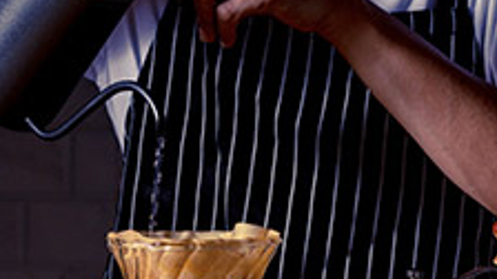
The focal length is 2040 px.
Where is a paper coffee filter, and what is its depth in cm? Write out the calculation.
Location: (194, 269)
Endpoints: (123, 271), (269, 262)
Apparent size = sqrt((269 - 123)^2 + (271 - 262)^2) = 146 px
Actual size ≈ 9.8 cm
Depth = focal length * actual size / apparent size = 2040 * 9.8 / 146 = 136.9 cm
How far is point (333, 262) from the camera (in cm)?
186.8
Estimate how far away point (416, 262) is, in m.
1.867
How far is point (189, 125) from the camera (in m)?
1.896
